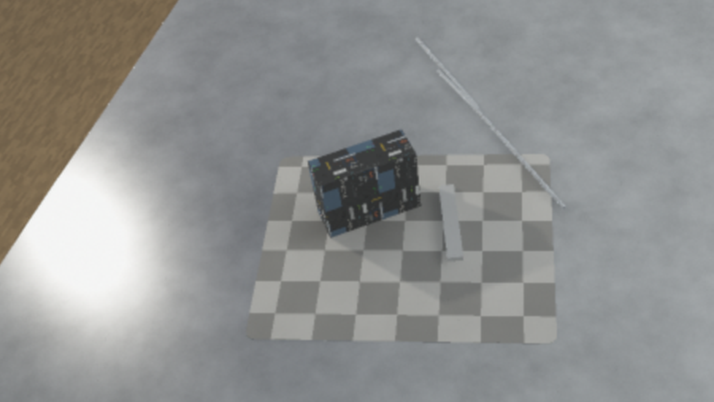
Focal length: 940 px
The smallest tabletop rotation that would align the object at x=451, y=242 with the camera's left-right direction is 88 deg.
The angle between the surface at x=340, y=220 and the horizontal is 90 deg.
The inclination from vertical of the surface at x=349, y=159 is 90 deg.
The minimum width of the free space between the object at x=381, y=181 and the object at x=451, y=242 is 0.9 inches.
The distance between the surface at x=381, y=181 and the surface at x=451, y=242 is 4.0 inches.
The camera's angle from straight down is 43 deg.
